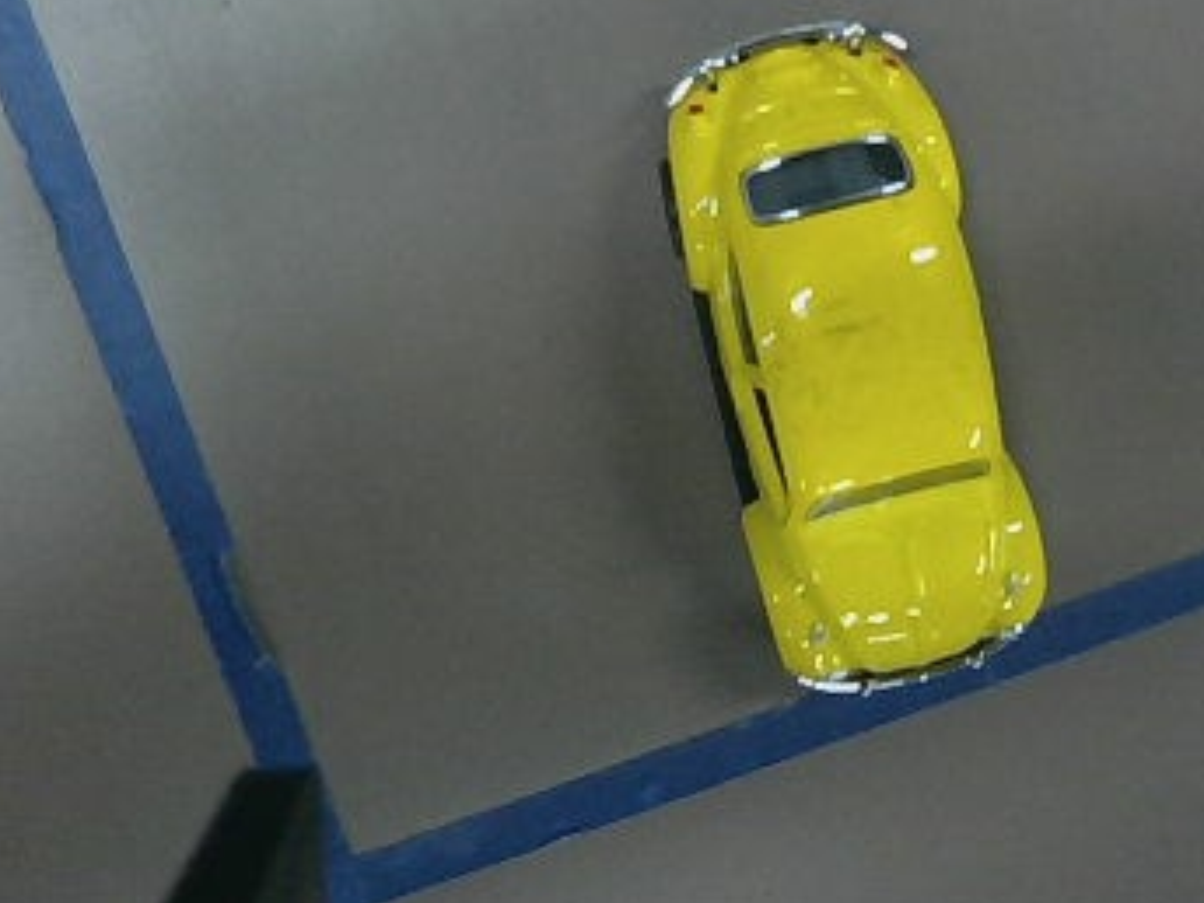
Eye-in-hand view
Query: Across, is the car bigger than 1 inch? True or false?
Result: true
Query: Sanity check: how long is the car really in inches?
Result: 4.3 inches
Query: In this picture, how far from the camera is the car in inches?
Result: 9.9 inches
